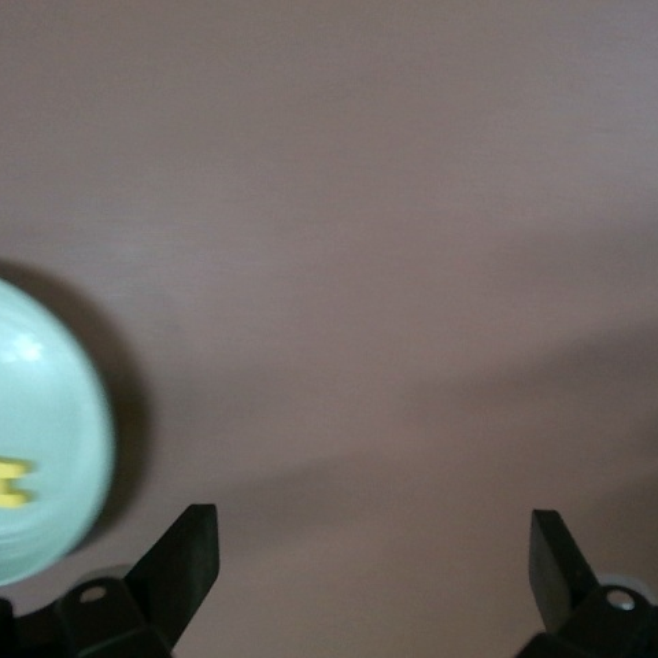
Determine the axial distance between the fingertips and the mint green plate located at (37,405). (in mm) I'd say 160 mm.
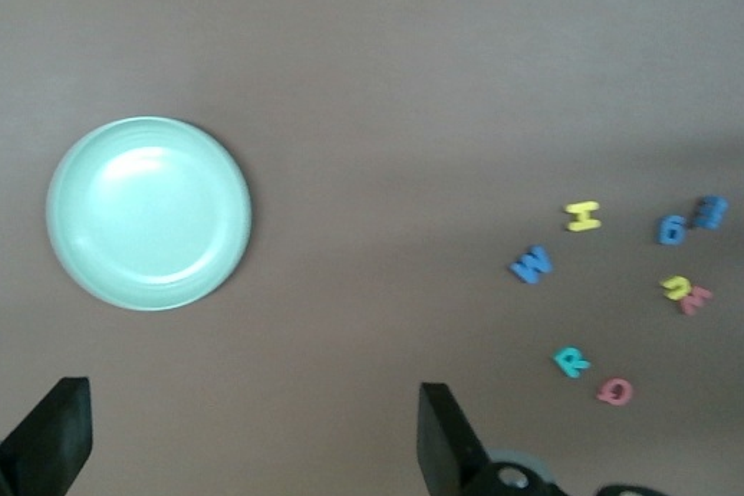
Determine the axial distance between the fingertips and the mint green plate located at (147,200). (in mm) I'd say 425 mm.
